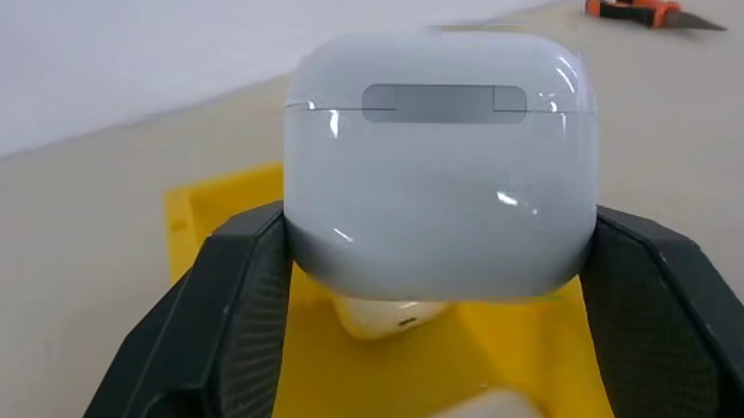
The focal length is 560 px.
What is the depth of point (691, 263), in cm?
7.2
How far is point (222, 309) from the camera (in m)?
0.066
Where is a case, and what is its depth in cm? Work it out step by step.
Location: (438, 164)
Endpoints: (284, 167), (597, 167)
Size in pixels = 597 − 284 = 313 px
Real size ≈ 5.1 cm
Distance = focal length × real size ÷ size in pixels = 560 × 5.1 ÷ 313 = 9.1 cm
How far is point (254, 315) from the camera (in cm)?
7.5
